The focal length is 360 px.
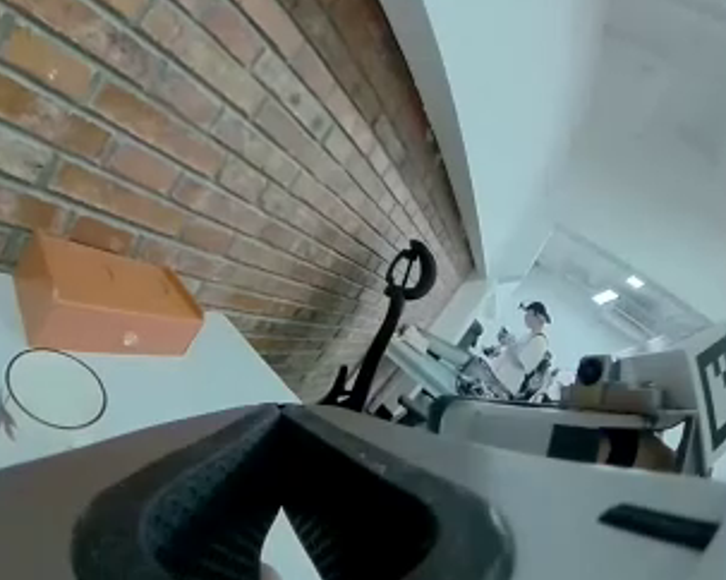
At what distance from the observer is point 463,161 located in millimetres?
1031

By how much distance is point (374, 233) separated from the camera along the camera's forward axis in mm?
1130

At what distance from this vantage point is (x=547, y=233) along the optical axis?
2887 mm

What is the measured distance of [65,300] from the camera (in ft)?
0.990

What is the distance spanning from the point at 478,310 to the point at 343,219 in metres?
2.229

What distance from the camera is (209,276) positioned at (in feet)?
2.181

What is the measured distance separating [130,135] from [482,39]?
735mm

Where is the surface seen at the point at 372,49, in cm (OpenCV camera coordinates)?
(4.0, -47.7, 63.9)

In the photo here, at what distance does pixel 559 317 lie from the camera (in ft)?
12.245

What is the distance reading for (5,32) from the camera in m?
0.188

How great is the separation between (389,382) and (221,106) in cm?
265.3

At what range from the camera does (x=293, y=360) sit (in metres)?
1.234

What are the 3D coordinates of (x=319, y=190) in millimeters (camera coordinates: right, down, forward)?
(-91, -220, 780)

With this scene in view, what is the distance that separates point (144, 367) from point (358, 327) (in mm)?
1152

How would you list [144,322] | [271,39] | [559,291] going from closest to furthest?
[144,322] < [271,39] < [559,291]

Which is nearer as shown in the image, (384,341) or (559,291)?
(384,341)

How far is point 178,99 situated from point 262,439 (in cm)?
47.6

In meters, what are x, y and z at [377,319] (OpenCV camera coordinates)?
(0.068, 0.138, 1.703)

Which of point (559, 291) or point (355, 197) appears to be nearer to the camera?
point (355, 197)

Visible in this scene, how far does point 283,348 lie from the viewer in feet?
3.690

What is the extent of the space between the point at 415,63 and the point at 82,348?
771 mm

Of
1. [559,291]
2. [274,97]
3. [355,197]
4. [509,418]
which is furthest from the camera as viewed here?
[559,291]

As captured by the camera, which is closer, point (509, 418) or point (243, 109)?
point (509, 418)
